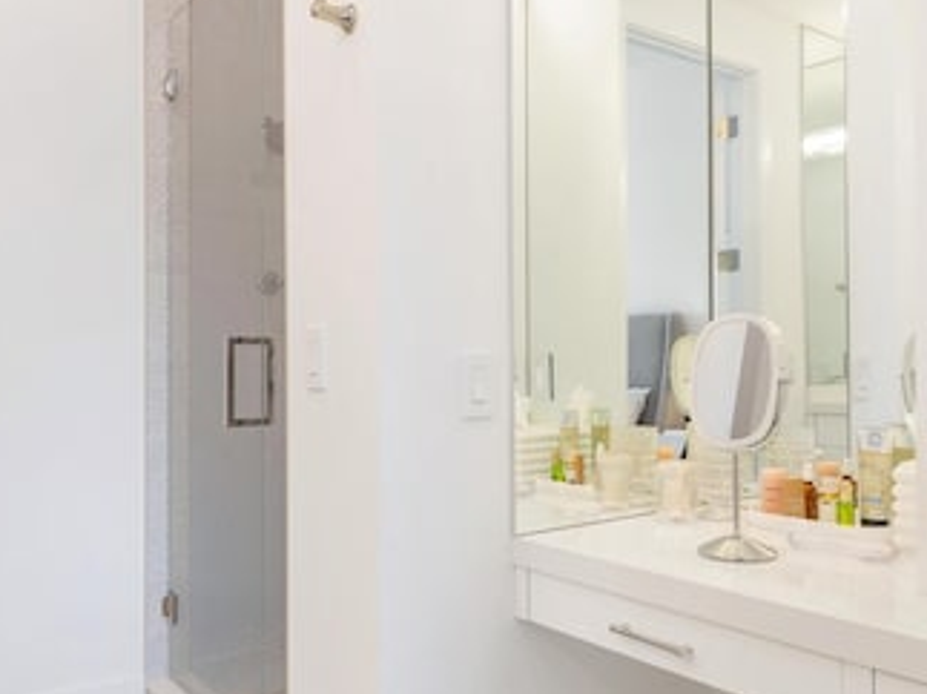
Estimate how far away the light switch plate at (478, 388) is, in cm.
160.9
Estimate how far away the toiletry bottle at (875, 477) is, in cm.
160.4
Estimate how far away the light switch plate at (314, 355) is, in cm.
166.0
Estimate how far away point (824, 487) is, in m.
1.711
